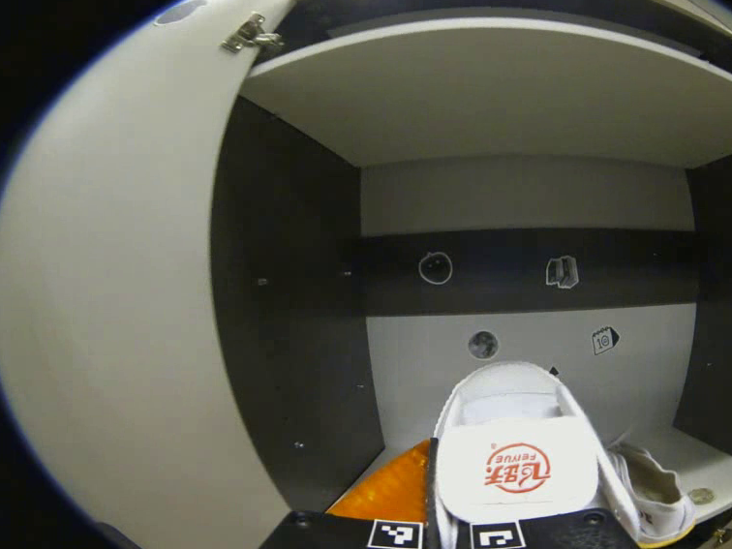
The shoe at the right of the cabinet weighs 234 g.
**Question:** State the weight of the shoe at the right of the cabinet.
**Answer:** The shoe at the right of the cabinet weighs 234 g.

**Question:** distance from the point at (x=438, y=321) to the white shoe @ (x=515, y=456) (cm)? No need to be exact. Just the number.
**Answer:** 30

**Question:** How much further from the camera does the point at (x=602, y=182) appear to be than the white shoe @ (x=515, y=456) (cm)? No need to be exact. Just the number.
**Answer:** 22

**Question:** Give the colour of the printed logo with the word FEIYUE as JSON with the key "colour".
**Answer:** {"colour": "red"}

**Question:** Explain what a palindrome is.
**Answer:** A palindrome is a word or phrase that reads the same forwards and backwards, such as "level".

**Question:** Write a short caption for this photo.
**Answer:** Gripper placing footwear in a cabinet

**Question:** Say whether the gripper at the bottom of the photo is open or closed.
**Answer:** The gripper looks closed on the item it is holding, though its fingertips are partly hidden.

